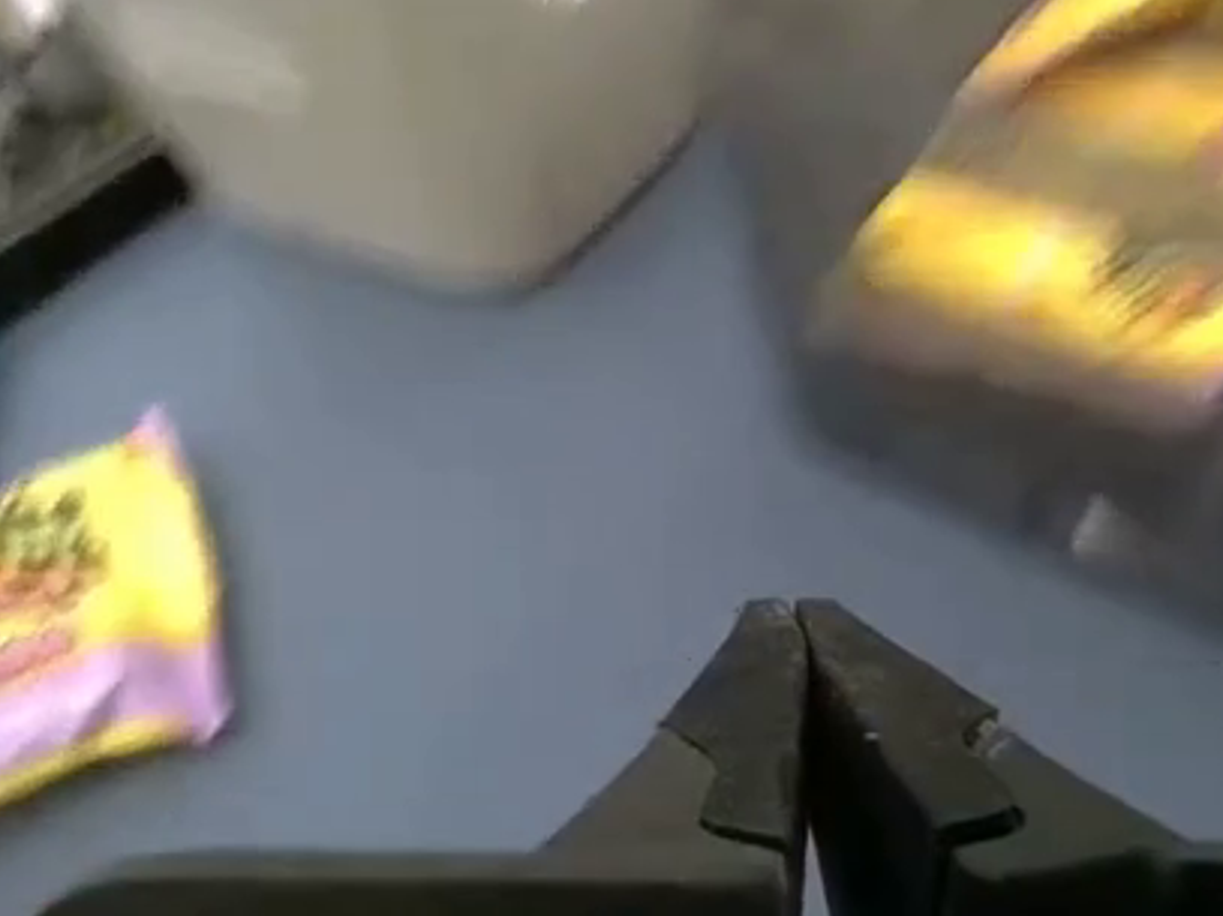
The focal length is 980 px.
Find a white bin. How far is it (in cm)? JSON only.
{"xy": [422, 94], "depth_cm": 18.5}
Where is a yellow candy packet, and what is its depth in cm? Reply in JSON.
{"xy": [1, 626], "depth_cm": 16.9}
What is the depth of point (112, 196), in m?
0.27
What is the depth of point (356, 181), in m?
0.21
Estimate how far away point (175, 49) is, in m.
0.20
